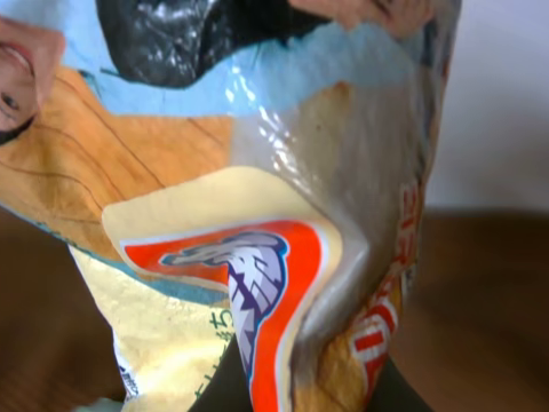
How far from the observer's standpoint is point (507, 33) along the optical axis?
0.787 ft

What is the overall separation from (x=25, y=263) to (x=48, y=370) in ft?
0.777

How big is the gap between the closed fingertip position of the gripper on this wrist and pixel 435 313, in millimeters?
281

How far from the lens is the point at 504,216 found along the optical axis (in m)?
0.364

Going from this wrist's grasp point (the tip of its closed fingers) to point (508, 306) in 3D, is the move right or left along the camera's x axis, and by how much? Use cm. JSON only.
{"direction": "right", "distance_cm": 19.9}

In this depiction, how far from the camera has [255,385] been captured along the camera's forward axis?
0.201 ft

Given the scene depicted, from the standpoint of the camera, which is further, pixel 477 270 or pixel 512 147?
pixel 477 270

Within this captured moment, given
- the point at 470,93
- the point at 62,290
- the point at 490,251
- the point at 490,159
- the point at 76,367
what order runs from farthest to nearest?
the point at 62,290, the point at 76,367, the point at 490,251, the point at 490,159, the point at 470,93

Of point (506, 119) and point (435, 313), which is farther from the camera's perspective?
point (435, 313)

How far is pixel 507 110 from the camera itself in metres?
0.279

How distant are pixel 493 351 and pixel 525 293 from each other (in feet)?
0.204

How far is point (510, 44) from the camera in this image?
24.4 centimetres

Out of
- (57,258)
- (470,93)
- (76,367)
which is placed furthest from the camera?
(57,258)

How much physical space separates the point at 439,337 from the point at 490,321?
0.146ft

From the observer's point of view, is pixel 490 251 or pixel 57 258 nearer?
pixel 490 251

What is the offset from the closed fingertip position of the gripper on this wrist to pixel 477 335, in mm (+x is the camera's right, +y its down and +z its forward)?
(168, 76, 211)

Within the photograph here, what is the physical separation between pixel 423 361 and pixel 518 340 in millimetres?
78

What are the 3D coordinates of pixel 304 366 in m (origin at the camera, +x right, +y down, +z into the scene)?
(0.005, 0.025, 0.058)

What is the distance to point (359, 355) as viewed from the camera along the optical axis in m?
0.060

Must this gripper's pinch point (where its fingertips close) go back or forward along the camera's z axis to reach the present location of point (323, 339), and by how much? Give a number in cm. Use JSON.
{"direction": "back", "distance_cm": 3.7}

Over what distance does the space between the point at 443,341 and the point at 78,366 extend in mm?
405

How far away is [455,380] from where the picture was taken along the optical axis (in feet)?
0.953

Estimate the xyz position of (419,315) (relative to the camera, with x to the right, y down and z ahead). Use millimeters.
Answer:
(133, 100, 334)

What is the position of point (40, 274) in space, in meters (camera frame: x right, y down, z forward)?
(-0.362, 0.106, 0.589)

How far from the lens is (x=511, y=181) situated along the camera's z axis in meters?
0.330

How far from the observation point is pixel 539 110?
269mm

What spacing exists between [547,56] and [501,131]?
0.220ft
